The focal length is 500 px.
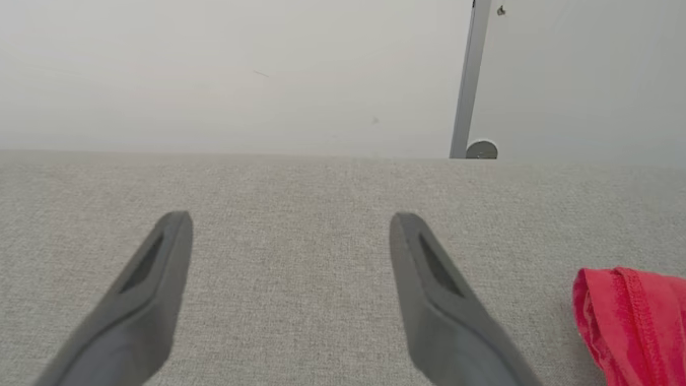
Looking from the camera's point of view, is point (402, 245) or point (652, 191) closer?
point (402, 245)

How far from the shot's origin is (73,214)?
357 mm

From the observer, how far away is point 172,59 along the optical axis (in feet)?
1.996

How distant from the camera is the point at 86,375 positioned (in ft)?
0.213

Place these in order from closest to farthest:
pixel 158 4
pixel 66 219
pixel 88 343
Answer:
pixel 88 343
pixel 66 219
pixel 158 4

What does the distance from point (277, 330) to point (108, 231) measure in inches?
6.11

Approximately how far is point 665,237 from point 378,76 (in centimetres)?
36.1

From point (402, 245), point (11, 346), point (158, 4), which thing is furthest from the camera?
point (158, 4)

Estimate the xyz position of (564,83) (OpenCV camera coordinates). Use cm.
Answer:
(29.1, -14.6, 69.1)

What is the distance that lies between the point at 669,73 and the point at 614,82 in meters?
0.068

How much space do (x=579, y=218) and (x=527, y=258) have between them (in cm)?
7.6

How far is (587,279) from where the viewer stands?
266 mm

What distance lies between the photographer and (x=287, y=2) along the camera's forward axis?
579 mm

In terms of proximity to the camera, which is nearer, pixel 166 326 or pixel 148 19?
pixel 166 326

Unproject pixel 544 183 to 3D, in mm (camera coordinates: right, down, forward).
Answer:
(165, -9, 432)

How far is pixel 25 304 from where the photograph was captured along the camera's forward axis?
10.92 inches

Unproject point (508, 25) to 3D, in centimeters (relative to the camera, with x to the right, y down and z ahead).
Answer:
(20.8, -21.3, 65.0)

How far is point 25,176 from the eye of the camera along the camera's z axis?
41.2 centimetres

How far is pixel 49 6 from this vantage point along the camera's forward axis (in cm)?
57.1

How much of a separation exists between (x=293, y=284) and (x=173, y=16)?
430mm

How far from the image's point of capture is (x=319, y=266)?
315mm

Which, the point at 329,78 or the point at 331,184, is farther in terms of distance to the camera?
the point at 329,78

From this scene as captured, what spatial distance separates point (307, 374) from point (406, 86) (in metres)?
0.456
